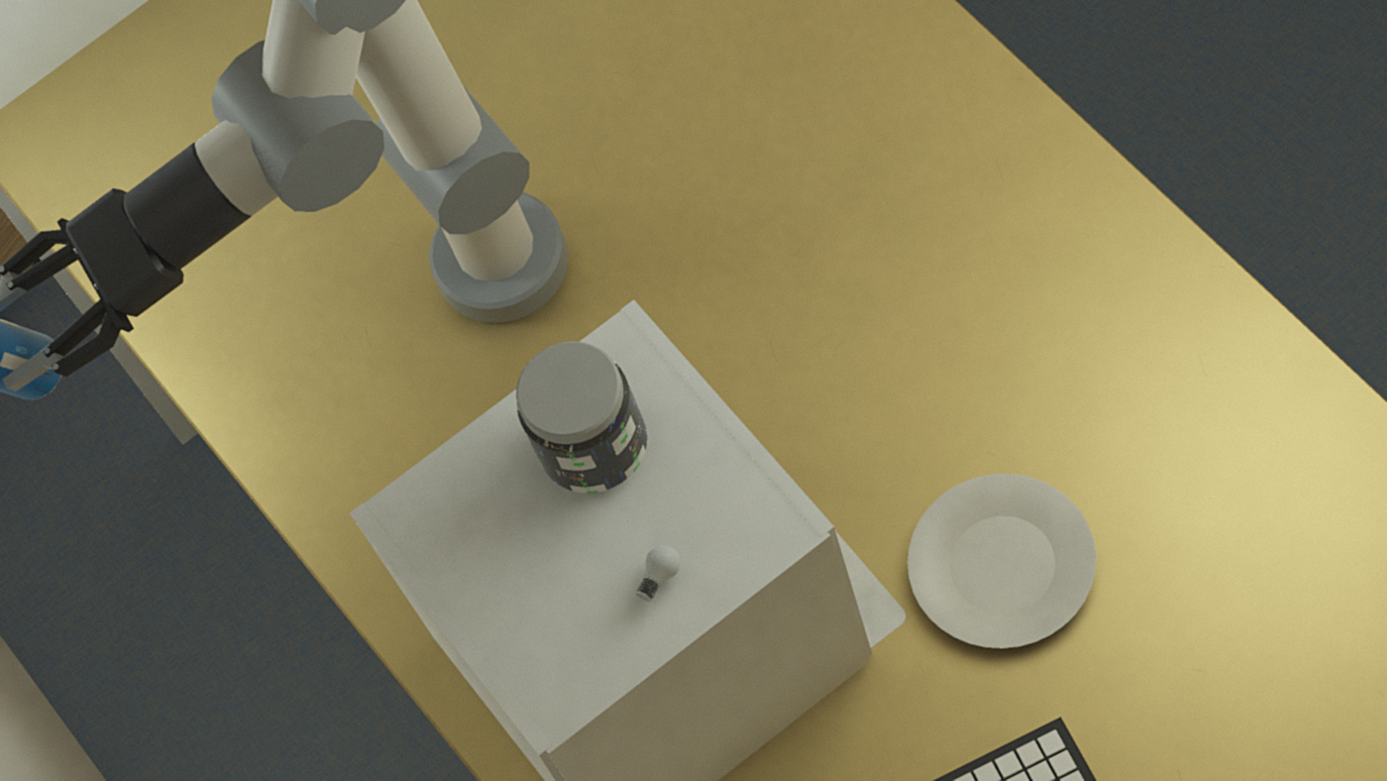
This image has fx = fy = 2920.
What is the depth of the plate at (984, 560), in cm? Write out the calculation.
Physical span ≈ 15.3 cm
Edge pixels: (907, 560), (1095, 560)
Span in pixels = 1095 − 907 = 188 px
Depth = focal length × physical span / span in pixels = 2920 × 15.3 / 188 = 237.6 cm
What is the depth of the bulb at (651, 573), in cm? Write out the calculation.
Physical span ≈ 4.1 cm
Edge pixels: (636, 591), (673, 550)
Span in pixels = √((673 − 636)² + (591 − 550)²) = 55 px
Depth = focal length × physical span / span in pixels = 2920 × 4.1 / 55 = 217.7 cm
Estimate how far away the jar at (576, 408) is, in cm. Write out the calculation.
Physical span ≈ 12.0 cm
Edge pixels: (546, 348), (616, 486)
Span in pixels = √((616 − 546)² + (486 − 348)²) = 155 px
Depth = focal length × physical span / span in pixels = 2920 × 12.0 / 155 = 226.1 cm
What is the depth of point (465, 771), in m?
3.137
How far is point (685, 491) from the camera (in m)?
2.179
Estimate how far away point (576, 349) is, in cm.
213.0
